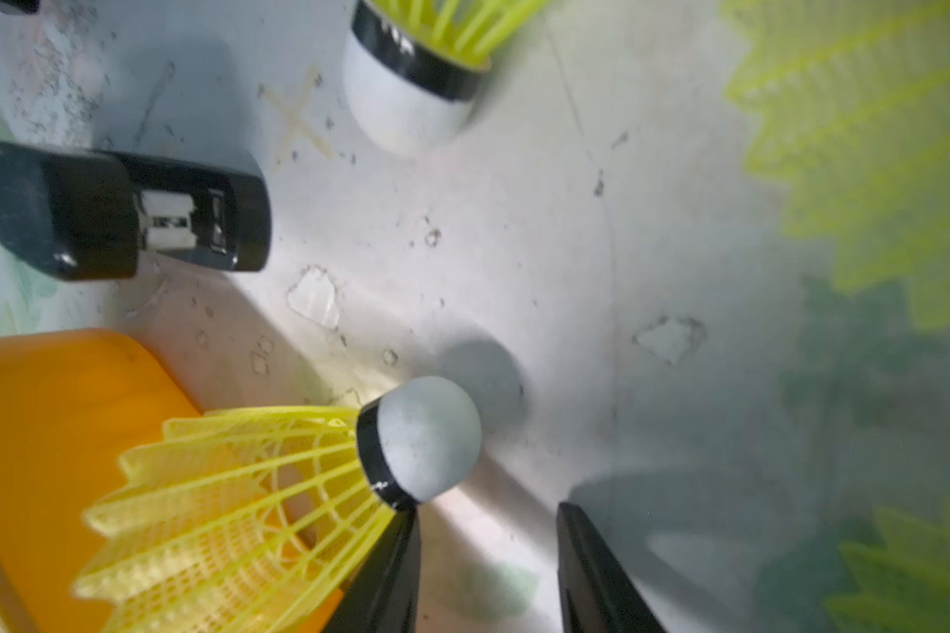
For a vector drawn from the neon yellow-green shuttlecock @ [478, 14] to the white-tipped neon yellow plastic shuttlecock @ [876, 70] in image coordinates, does its horizontal component point right or left?
right
Would shifting the neon yellow-green shuttlecock @ [478, 14] to the left, in the camera's view, reduce its clearance from the white-tipped neon yellow plastic shuttlecock @ [876, 70]?
no
